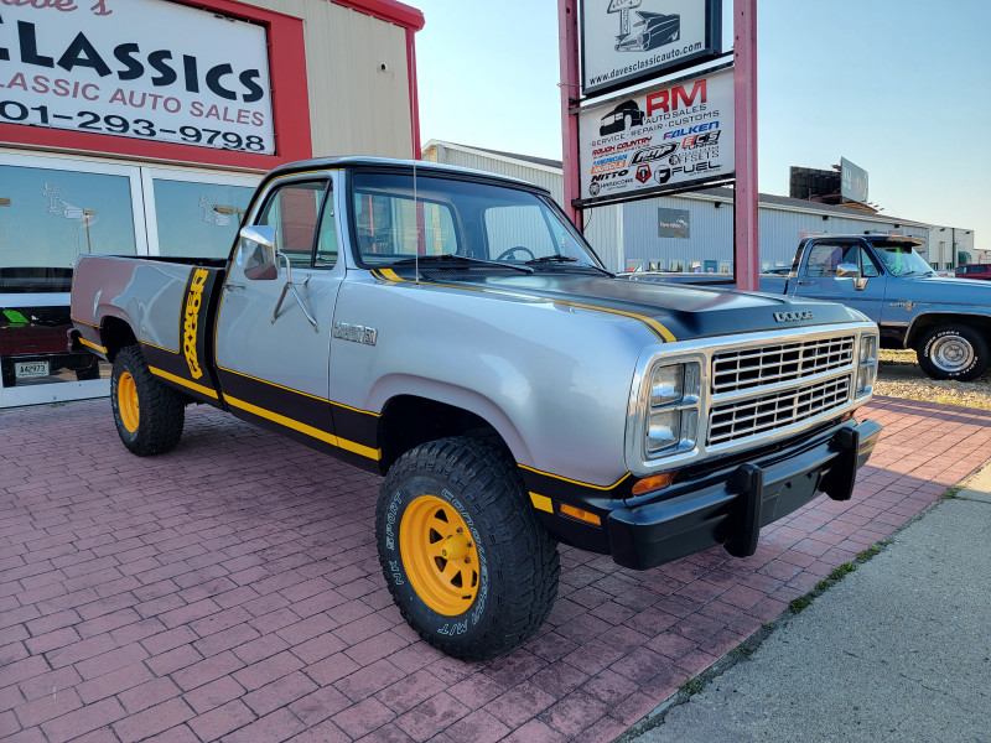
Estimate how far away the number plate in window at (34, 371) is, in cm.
714.5
